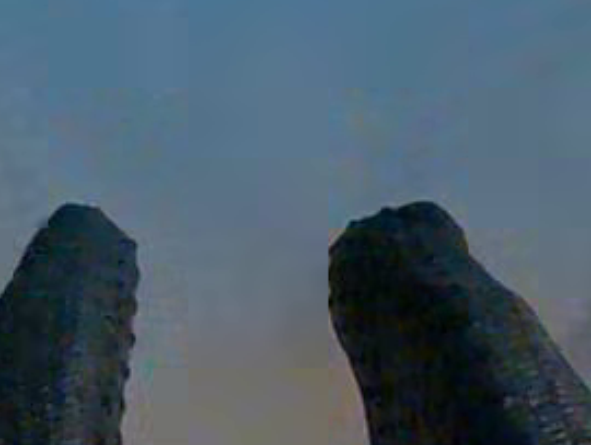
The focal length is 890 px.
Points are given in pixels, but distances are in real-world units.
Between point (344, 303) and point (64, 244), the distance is 3cm.
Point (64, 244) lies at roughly 9cm from the camera.
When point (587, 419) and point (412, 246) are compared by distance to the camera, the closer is point (587, 419).
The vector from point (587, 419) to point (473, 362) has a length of 1cm.
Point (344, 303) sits 10cm from the camera.
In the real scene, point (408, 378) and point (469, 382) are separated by 1cm, point to point.
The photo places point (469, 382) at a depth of 7cm.
